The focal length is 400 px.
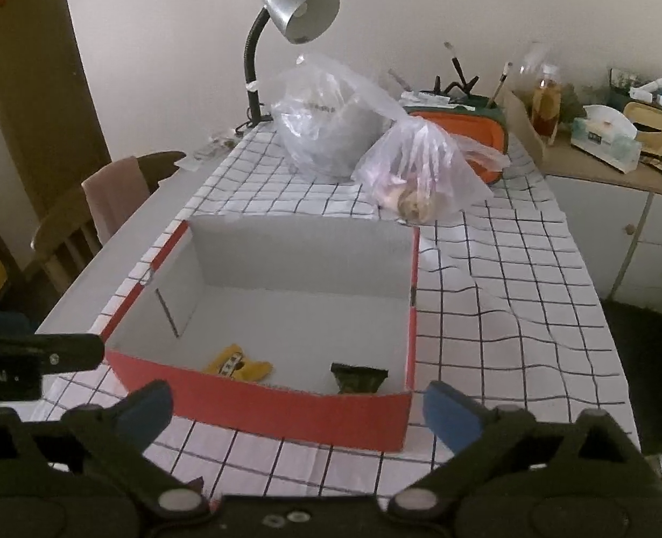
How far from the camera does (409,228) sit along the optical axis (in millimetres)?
422

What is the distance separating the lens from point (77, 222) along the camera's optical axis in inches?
31.25

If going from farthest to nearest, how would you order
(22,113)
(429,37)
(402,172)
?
(22,113), (429,37), (402,172)

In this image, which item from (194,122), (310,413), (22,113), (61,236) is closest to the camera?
(310,413)

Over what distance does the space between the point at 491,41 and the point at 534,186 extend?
1.462 ft

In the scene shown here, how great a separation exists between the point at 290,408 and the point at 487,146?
48.5 cm

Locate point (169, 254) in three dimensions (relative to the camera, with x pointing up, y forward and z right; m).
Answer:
(0.018, 0.429, -0.182)

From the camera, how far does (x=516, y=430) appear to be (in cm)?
7.6

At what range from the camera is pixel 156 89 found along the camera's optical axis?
1.05m

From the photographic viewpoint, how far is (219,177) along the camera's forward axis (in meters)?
0.77

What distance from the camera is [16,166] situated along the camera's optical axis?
1.63 m

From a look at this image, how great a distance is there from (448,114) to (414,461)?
51.5 centimetres

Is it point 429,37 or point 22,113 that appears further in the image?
point 22,113

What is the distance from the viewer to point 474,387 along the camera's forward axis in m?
0.38

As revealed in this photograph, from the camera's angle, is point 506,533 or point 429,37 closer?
point 506,533

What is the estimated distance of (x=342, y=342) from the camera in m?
0.44

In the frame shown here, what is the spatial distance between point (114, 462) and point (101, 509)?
16mm

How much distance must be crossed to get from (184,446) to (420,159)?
0.49 metres

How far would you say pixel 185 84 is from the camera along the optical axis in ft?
3.39

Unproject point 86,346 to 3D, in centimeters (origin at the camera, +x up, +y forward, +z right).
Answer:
(-3.6, 16.2, -11.5)

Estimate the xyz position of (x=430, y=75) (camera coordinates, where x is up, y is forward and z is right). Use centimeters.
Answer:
(49.9, 93.1, 26.4)

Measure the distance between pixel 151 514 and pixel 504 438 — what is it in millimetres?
69

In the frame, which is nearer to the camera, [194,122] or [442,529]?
[442,529]
